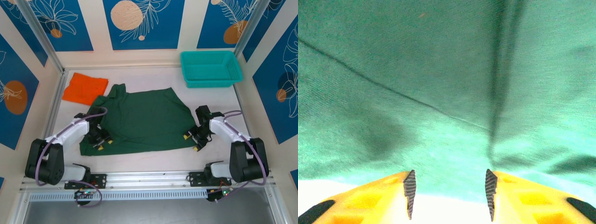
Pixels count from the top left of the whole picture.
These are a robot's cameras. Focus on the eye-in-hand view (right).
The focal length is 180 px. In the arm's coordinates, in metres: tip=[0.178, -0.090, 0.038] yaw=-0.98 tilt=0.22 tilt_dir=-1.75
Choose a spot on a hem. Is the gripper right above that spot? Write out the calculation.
Hem: at (449, 193)
Where the gripper would land: (444, 149)
Offset right in the picture ≈ 0.003 m
Offset up in the picture ≈ -0.050 m
Picture right, in the arm's axes = (cos(yaw), sin(yaw)) = (cos(-0.98), sin(-0.98)) = (0.557, -0.830)
Picture up, in the arm's axes = (-sin(yaw), cos(yaw)) = (0.830, 0.557)
Move = offset right × picture right + offset up × picture up = 0.003 × (0.557, -0.830) + (-0.050) × (0.830, 0.557) = (-0.040, -0.030) m
Target = tip + move = (0.178, -0.090) + (-0.040, -0.030) = (0.138, -0.120) m
Length of the move = √((-0.040)² + (-0.030)²) = 0.050 m
Lined up (within 0.02 m)? 0.050 ≥ 0.02, so no
